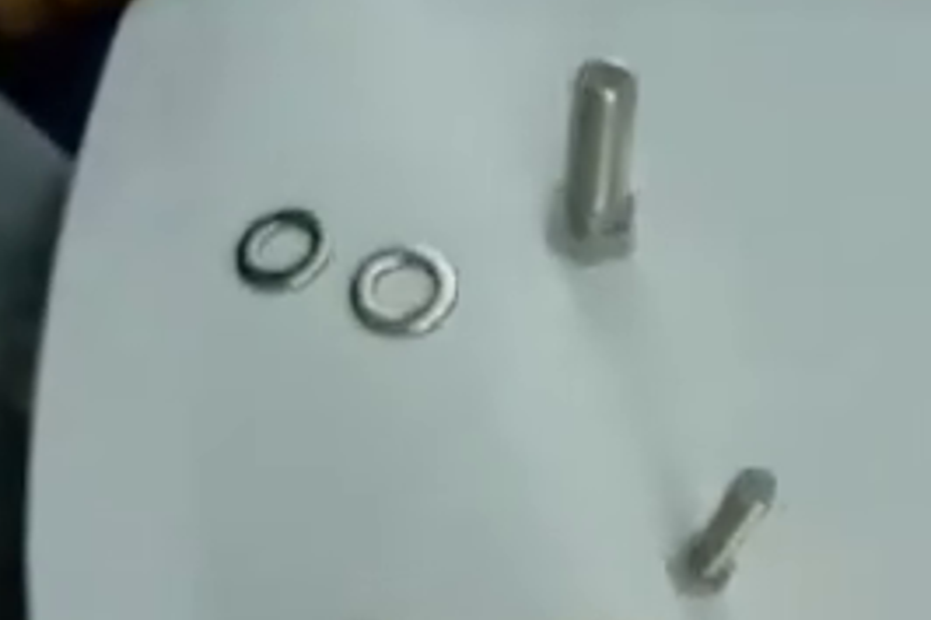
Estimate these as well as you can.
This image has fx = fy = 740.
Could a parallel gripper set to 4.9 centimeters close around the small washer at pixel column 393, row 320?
Yes.
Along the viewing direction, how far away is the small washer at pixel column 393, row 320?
23.5 centimeters.
